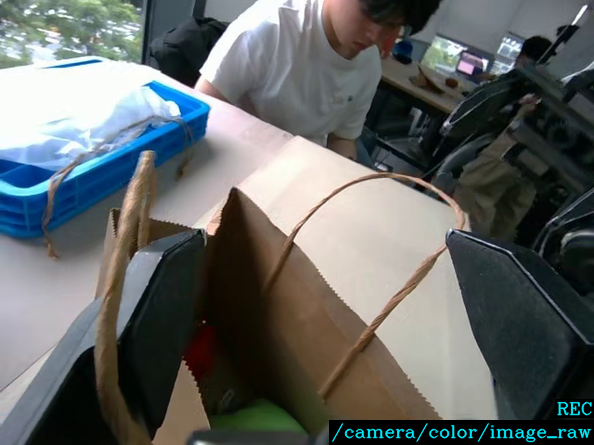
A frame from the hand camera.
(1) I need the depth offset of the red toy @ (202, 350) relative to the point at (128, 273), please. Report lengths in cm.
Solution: approx. 22.0cm
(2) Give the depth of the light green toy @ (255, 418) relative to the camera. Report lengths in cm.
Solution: approx. 26.1cm
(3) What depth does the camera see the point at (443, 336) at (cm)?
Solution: approx. 42.2cm
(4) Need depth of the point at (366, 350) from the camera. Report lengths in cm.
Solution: approx. 19.3cm
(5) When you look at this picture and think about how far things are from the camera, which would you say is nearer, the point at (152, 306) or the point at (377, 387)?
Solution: the point at (152, 306)
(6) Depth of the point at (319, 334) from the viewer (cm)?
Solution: approx. 21.4cm
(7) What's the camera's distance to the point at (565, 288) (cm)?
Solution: approx. 6.7cm
